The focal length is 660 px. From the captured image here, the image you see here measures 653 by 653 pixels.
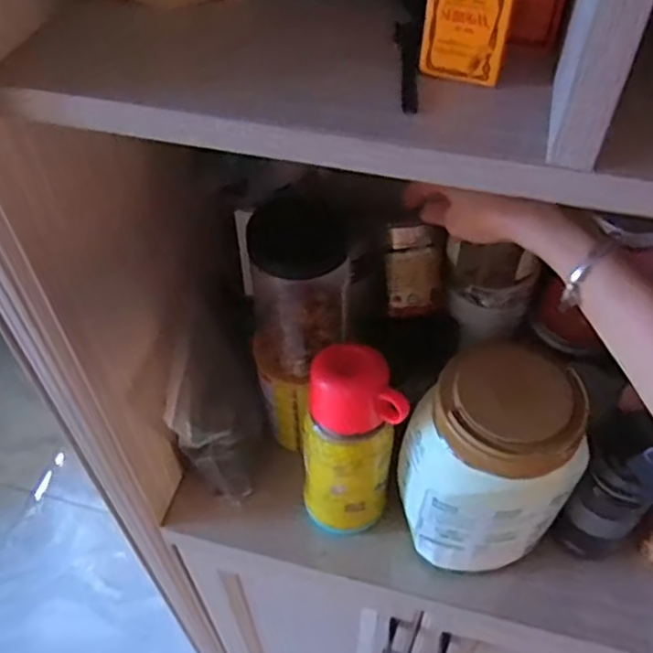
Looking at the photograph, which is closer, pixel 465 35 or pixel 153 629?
pixel 465 35

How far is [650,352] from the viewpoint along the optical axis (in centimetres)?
37.6

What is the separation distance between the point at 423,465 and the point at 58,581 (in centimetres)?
117.3

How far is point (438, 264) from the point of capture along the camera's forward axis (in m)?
0.605

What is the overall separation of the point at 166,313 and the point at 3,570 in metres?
1.203

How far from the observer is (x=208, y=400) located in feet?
1.930

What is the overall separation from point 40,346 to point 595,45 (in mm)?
376

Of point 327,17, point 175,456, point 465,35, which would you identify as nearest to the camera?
point 465,35

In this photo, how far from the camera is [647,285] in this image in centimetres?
37.5

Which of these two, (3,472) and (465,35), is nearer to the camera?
(465,35)

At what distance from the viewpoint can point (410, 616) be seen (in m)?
0.662

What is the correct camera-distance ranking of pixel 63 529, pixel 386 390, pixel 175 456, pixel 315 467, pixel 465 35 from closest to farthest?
1. pixel 465 35
2. pixel 386 390
3. pixel 315 467
4. pixel 175 456
5. pixel 63 529

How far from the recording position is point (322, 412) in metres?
0.509

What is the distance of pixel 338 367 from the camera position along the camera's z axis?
492mm

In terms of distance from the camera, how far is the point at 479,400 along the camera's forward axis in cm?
47.3

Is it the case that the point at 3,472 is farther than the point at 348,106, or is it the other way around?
the point at 3,472

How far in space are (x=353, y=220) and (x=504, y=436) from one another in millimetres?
246

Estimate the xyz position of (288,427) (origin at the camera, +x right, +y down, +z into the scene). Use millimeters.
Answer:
(-38, 101, 655)

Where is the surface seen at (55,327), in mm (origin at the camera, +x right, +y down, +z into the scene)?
(-173, 1, 417)

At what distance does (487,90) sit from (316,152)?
8.4 centimetres

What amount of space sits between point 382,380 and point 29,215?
265mm

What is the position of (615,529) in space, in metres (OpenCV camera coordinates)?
(0.245, 0.172, 0.557)

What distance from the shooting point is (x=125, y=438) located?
53.4cm
